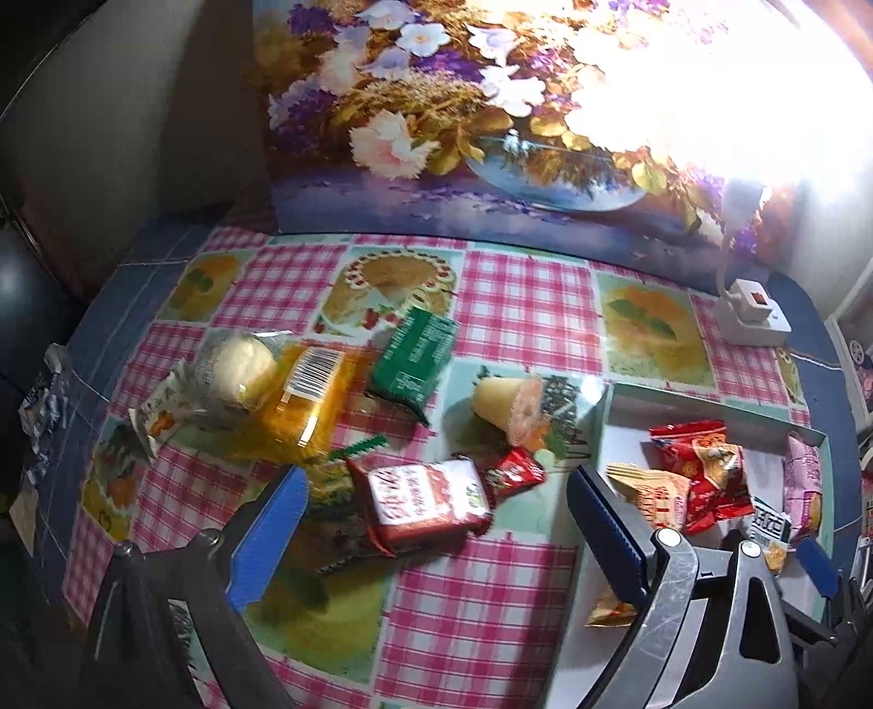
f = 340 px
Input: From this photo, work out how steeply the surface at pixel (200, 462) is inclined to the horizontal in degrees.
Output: 0
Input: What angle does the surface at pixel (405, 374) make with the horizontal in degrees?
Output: 3
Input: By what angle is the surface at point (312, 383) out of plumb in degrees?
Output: 64
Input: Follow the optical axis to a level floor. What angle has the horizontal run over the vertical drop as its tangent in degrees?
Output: 33
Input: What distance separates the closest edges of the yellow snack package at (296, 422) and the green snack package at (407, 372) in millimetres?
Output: 13
